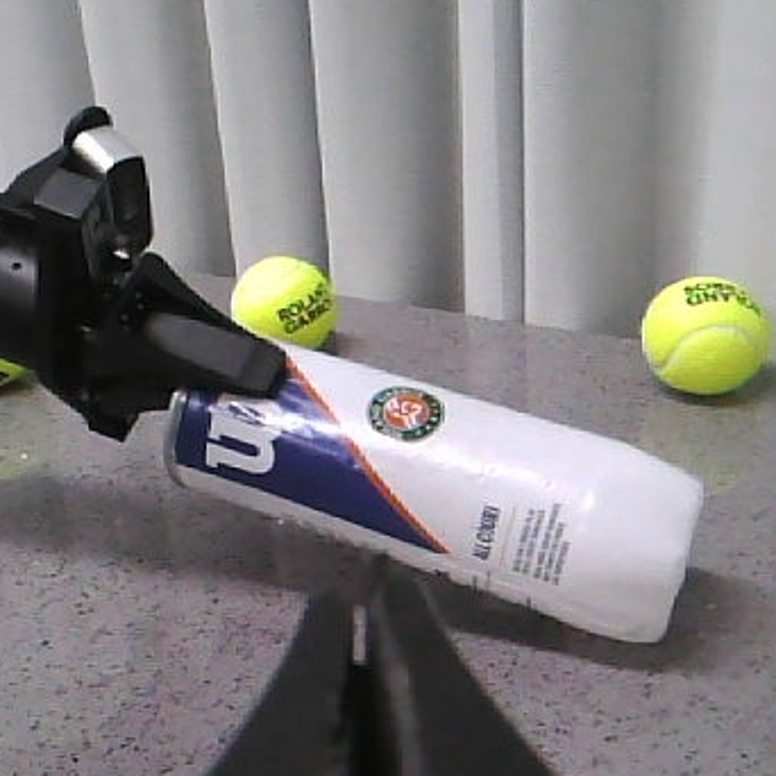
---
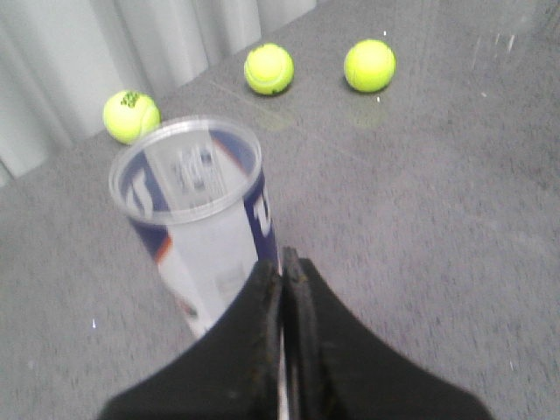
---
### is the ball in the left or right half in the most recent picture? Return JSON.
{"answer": "right"}

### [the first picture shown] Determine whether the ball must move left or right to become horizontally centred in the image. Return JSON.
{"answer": "left"}

